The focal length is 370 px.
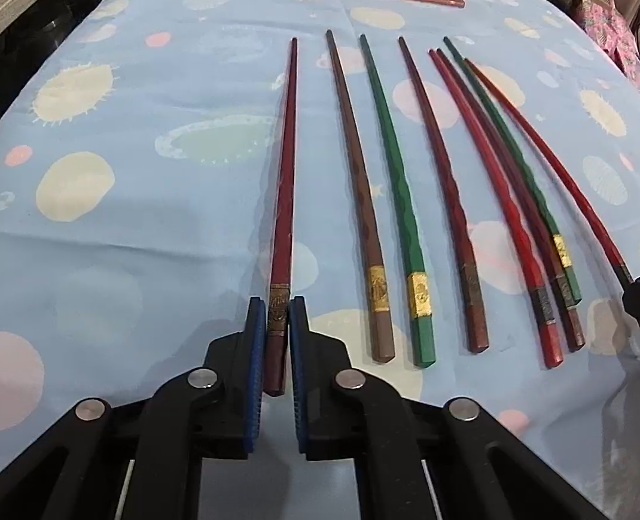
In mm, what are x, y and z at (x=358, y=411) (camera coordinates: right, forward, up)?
(9, 73, -32)

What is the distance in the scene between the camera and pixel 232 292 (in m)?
0.146

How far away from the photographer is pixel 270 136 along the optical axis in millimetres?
188

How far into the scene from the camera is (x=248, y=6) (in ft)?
0.853

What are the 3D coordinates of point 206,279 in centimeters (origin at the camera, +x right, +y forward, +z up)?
(-4.7, 14.7, -0.9)

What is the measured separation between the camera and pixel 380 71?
0.228 m

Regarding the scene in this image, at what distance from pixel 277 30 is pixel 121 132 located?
14.8 cm

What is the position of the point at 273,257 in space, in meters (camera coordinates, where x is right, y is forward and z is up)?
(-0.019, 0.153, 0.001)

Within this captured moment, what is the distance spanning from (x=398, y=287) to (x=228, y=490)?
0.347 feet

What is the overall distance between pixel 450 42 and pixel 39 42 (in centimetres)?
53.5

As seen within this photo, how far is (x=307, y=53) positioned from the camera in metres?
0.230

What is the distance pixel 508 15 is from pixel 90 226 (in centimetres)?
48.2

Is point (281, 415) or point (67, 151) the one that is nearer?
point (281, 415)

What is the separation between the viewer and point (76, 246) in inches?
5.64

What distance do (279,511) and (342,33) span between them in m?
0.302

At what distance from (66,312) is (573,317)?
23.7 cm

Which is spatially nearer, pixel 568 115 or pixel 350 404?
pixel 350 404

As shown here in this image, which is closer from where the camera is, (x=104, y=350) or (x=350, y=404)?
(x=350, y=404)

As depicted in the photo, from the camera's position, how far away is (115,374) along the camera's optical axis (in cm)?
12.2

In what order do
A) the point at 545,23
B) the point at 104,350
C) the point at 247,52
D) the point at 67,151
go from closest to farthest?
1. the point at 104,350
2. the point at 67,151
3. the point at 247,52
4. the point at 545,23

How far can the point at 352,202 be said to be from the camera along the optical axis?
6.84 inches

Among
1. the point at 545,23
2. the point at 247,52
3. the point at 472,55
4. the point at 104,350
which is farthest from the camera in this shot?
the point at 545,23

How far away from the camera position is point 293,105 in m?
0.199
